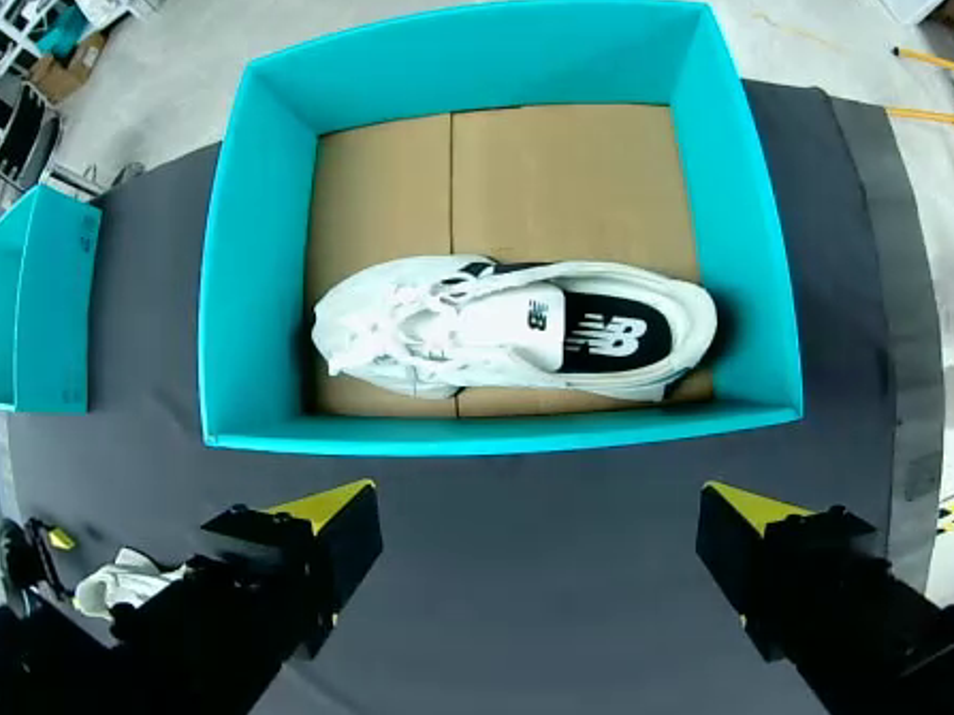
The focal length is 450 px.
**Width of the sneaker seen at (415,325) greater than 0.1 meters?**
no

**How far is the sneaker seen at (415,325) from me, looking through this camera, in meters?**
It's 0.282 meters away.

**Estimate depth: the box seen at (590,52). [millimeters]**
312 millimeters from the camera.

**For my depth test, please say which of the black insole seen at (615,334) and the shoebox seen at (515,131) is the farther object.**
The shoebox is the more distant one.

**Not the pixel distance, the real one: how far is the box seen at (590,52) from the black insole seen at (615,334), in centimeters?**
Looks like 22.6 centimeters.

